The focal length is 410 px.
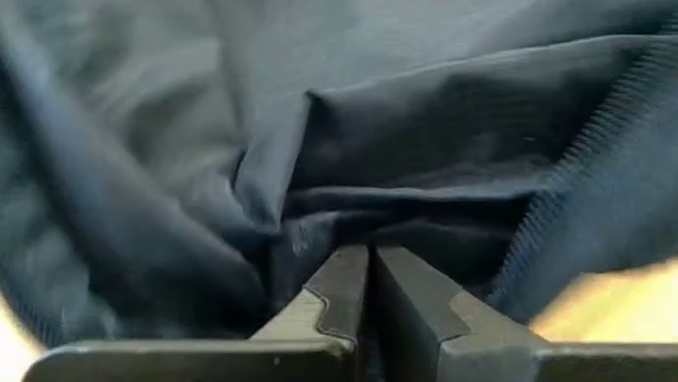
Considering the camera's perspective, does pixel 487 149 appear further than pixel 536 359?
Yes

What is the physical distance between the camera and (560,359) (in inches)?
1.39

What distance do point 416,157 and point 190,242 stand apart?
2.49 inches

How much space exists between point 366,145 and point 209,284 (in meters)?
0.054

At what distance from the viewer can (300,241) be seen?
0.103 m

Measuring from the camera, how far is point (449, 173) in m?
0.113

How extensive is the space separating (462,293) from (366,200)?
39mm

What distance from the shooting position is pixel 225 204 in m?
0.107

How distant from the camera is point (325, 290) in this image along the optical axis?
0.072 metres

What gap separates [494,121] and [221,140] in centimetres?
7.7

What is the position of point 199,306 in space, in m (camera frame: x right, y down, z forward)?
(-0.036, 0.029, 0.104)

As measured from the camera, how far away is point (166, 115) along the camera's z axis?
12.0cm

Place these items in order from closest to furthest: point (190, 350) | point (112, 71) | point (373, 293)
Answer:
point (190, 350) → point (373, 293) → point (112, 71)

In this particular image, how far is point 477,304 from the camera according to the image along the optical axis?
0.069 m

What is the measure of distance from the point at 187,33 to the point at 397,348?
11.5 centimetres

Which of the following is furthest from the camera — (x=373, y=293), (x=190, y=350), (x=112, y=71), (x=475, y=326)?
(x=112, y=71)

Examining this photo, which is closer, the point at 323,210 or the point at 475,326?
the point at 475,326

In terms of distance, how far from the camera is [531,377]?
3.8 cm

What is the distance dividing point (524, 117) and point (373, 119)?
0.041m

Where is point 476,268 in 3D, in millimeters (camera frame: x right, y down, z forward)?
(35, 20, 108)

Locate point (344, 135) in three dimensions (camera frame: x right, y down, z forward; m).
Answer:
(0.001, -0.015, 0.108)

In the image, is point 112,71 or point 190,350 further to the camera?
point 112,71

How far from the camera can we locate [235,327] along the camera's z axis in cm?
10.6
